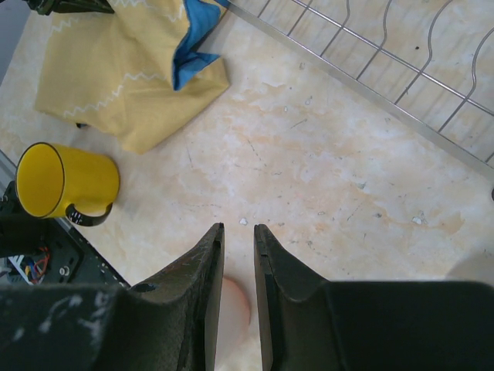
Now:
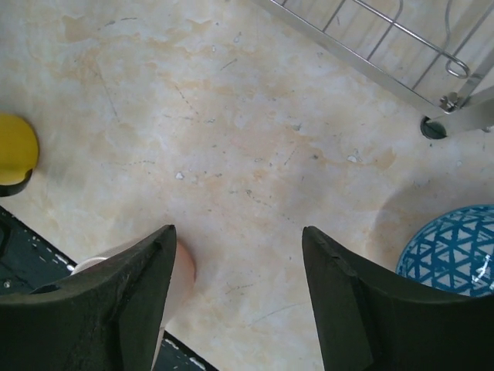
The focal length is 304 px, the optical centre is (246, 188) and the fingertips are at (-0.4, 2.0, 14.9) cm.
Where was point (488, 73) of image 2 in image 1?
out of view
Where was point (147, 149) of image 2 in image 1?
[215, 194]
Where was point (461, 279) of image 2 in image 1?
out of view
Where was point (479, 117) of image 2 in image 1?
out of view
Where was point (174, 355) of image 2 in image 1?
out of view
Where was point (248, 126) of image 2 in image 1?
[313, 181]
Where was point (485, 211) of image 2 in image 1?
out of view
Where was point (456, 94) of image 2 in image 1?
out of view
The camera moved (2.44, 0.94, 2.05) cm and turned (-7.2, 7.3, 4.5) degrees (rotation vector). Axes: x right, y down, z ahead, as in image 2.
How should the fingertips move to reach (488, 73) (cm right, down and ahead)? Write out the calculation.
In image 1: out of view, so can't triangulate
Depth ≈ 18.5 cm
Right of the camera ≈ 15.0 cm
Down from the camera ≈ -7.1 cm
Offset = (right, down, depth) − fingertips = (15.0, -7.1, 18.5) − (-0.4, 2.0, 14.9) = (15.4, -9.1, 3.6) cm
Between the fingers? no
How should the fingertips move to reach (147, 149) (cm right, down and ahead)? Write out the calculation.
In image 1: (215, 194)
Lens distortion: small
With the camera's turn undone = (215, 194) rotated by (7.2, -7.3, -4.5) degrees = (174, 159)
Parallax in x = 174 − 147 = 27 px
Pixels from centre = 174 − 246 = -72 px
Depth = (focal length × move right − pixels from centre × move ahead) ÷ parallax = (304 × 2.44 − (-72) × 2.05) ÷ 27 = (741.76 − (-147.6)) ÷ 27 = 889.36 ÷ 27 = 32.9 cm
Right of the camera ≈ -10.9 cm
Down from the camera ≈ -4.2 cm
Offset = (right, down, depth) − fingertips = (-10.9, -4.2, 32.9) − (-0.4, 2.0, 14.9) = (-10.5, -6.2, 18.0) cm
Between the fingers? no
